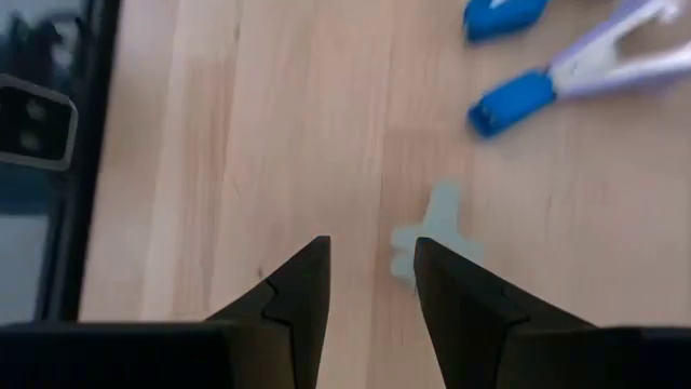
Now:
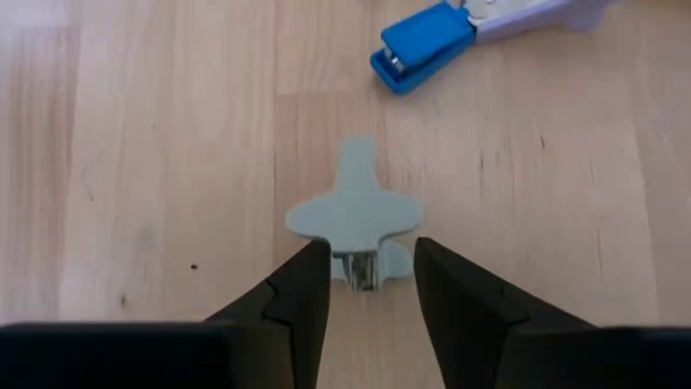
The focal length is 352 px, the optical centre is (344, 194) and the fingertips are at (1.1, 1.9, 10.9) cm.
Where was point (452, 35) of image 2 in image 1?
[537, 99]
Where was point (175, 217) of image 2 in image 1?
[300, 220]
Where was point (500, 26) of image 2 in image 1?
[578, 95]
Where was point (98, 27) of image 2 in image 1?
[249, 63]
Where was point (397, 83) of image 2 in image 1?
[489, 133]
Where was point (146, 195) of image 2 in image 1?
[279, 201]
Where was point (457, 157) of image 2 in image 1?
[529, 194]
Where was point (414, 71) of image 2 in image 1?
[503, 126]
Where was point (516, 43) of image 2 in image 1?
[592, 102]
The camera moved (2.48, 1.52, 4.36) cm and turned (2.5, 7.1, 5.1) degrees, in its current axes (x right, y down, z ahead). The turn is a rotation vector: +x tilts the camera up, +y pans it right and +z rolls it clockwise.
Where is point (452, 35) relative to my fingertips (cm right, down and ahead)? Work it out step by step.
Match in image 1: (537, 99)
Lens distortion: small
With the camera's turn undone = (537, 99) rotated by (-2.5, -7.1, -5.1) degrees = (474, 106)
Disparity in y = 106 − 35 = 71 px
Pixels from centre = 106 − 194 = -88 px
Depth = (focal length × move down − pixels from centre × move ahead) ÷ disparity = (352 × 1.52 − (-88) × 4.36) ÷ 71 = (535.04 − (-383.68)) ÷ 71 = 918.72 ÷ 71 = 12.9 cm
Right of the camera = (x − centre x) × depth ÷ focal length = (452 − 344) × 12.9 ÷ 352 = 4.0 cm
Down from the camera = (y − centre y) × depth ÷ focal length = (35 − 194) × 12.9 ÷ 352 = -5.8 cm
From the fingertips = (right, down, depth) − fingertips = (4.0, -5.8, 12.9) − (1.1, 1.9, 10.9) = (2.9, -7.7, 2.0) cm
Between the fingers? no
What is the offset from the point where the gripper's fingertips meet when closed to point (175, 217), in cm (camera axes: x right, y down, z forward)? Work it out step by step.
Match in image 1: (300, 220)
Lens distortion: small
With the camera's turn undone = (300, 220) rotated by (-2.5, -7.1, -5.1) degrees = (258, 242)
Disparity in x = 258 − 175 = 83 px
Pixels from centre = 258 − 344 = -86 px
Depth = (focal length × move right − pixels from centre × move ahead) ÷ disparity = (352 × 2.48 − (-86) × 4.36) ÷ 83 = (872.96 − (-374.96)) ÷ 83 = 1247.92 ÷ 83 = 15.0 cm
Right of the camera = (x − centre x) × depth ÷ focal length = (175 − 344) × 15.0 ÷ 352 = -7.2 cm
Down from the camera = (y − centre y) × depth ÷ focal length = (217 − 194) × 15.0 ÷ 352 = 1.0 cm
From the fingertips = (right, down, depth) − fingertips = (-7.2, 1.0, 15.0) − (1.1, 1.9, 10.9) = (-8.3, -0.9, 4.1) cm
Between the fingers? no
